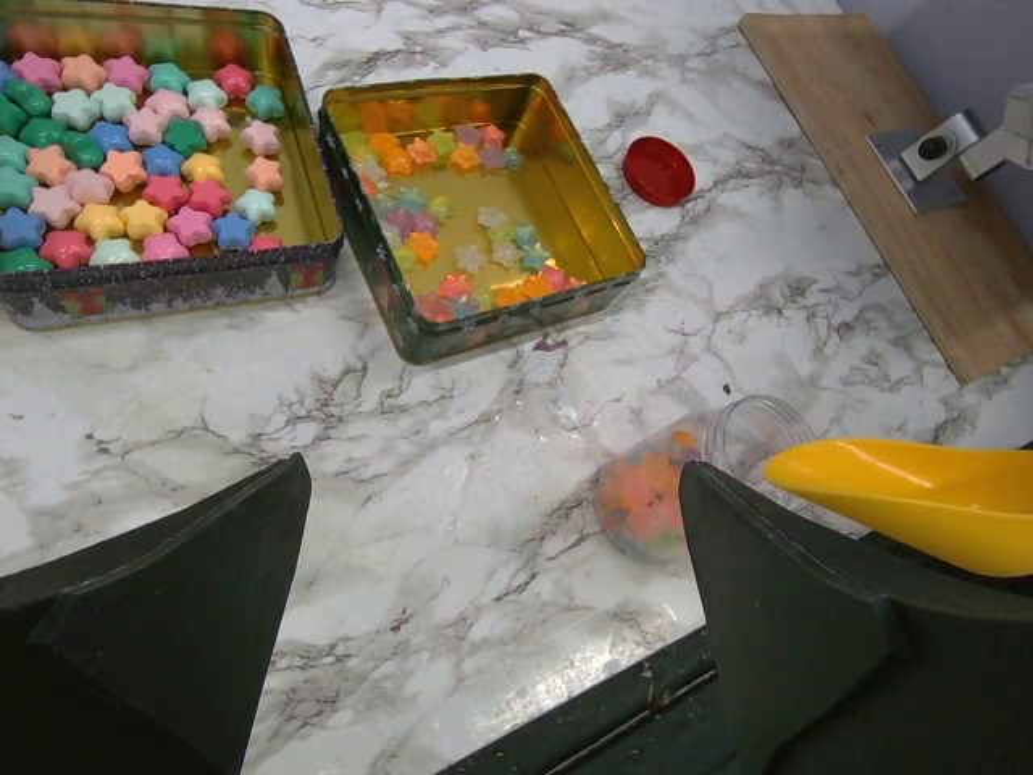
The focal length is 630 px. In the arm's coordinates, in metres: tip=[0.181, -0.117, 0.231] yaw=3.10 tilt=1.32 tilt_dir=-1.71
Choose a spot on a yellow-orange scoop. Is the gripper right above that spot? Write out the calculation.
Yellow-orange scoop: pixel (985, 536)
Where the gripper would land: (367, 590)
Offset right in the picture ≈ 0.200 m
Offset up in the picture ≈ 0.003 m
Picture right, in the arm's axes = (cos(yaw), sin(yaw)) = (cos(3.10), sin(3.10)) = (-0.999, 0.042)
Picture up, in the arm's axes = (-sin(yaw), cos(yaw)) = (-0.042, -0.999)
Move = offset right * picture right + offset up * picture up = 0.200 * (-0.999, 0.042) + 0.003 * (-0.042, -0.999) = (-0.200, 0.005) m
New position = tip + move = (0.181, -0.117) + (-0.200, 0.005) = (-0.019, -0.112) m
Length of the move = sqrt((-0.200)^2 + 0.005^2) = 0.200 m
Lined up (within 0.02 m)? 0.200 >= 0.02, so no
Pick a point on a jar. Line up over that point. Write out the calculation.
Jar: pixel (733, 439)
Where the gripper would land: (367, 590)
Offset right in the picture ≈ 0.150 m
Offset up in the picture ≈ 0.060 m
Picture right, in the arm's axes = (cos(yaw), sin(yaw)) = (cos(3.10), sin(3.10)) = (-0.999, 0.042)
Picture up, in the arm's axes = (-sin(yaw), cos(yaw)) = (-0.042, -0.999)
Move = offset right * picture right + offset up * picture up = 0.150 * (-0.999, 0.042) + 0.060 * (-0.042, -0.999) = (-0.152, -0.054) m
New position = tip + move = (0.181, -0.117) + (-0.152, -0.054) = (0.029, -0.171) m
Length of the move = sqrt((-0.152)^2 + (-0.054)^2) = 0.161 m
Already lined up (within 0.02 m)? 0.161 >= 0.02, so no
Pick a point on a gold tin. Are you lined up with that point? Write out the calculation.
Gold tin: pixel (560, 194)
Where the gripper would land: (367, 590)
Offset right in the picture ≈ 0.112 m
Offset up in the picture ≈ 0.289 m
Picture right, in the arm's axes = (cos(yaw), sin(yaw)) = (cos(3.10), sin(3.10)) = (-0.999, 0.042)
Picture up, in the arm's axes = (-sin(yaw), cos(yaw)) = (-0.042, -0.999)
Move = offset right * picture right + offset up * picture up = 0.112 * (-0.999, 0.042) + 0.289 * (-0.042, -0.999) = (-0.124, -0.284) m
New position = tip + move = (0.181, -0.117) + (-0.124, -0.284) = (0.057, -0.401) m
Length of the move = sqrt((-0.124)^2 + (-0.284)^2) = 0.310 m
Lined up (within 0.02 m)? 0.310 >= 0.02, so no
